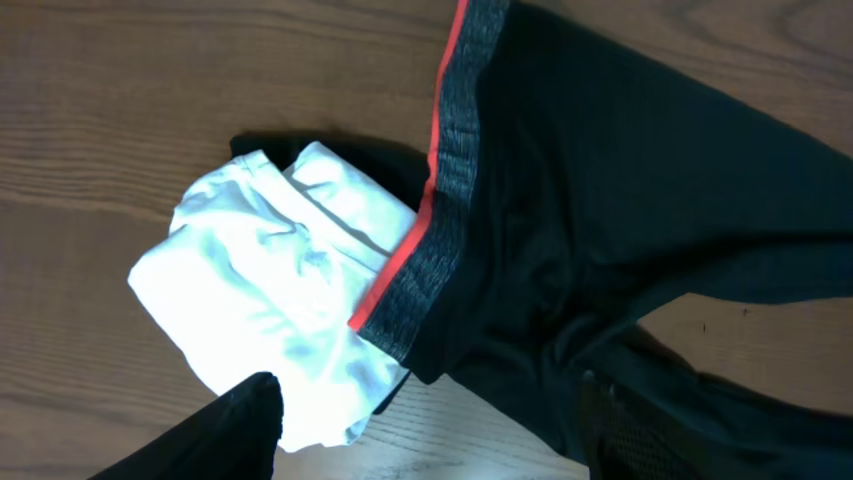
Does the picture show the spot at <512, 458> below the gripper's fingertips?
Yes.

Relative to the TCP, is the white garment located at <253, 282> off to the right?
no

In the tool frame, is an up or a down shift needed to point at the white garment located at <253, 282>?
For pointing at the white garment located at <253, 282>, the required vertical shift in gripper coordinates is down.

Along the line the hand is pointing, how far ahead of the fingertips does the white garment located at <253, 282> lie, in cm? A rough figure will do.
The white garment located at <253, 282> is 21 cm ahead.

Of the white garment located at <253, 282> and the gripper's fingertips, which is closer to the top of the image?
The white garment located at <253, 282> is nearer the top of the image than the gripper's fingertips.

